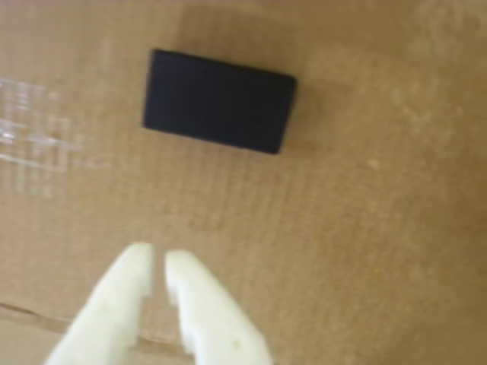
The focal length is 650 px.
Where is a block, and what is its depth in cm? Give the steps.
Pixel: (219, 101)
Edge pixels: (147, 87), (288, 116)
Apparent span = √((288 - 147)² + (116 - 87)²) = 144 px
Real span ≈ 3.5 cm
Depth = focal length × real span / apparent span = 650 × 3.5 / 144 = 15.8 cm
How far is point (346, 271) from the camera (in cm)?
18.6
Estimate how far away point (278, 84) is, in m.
0.155
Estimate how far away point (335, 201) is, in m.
0.179
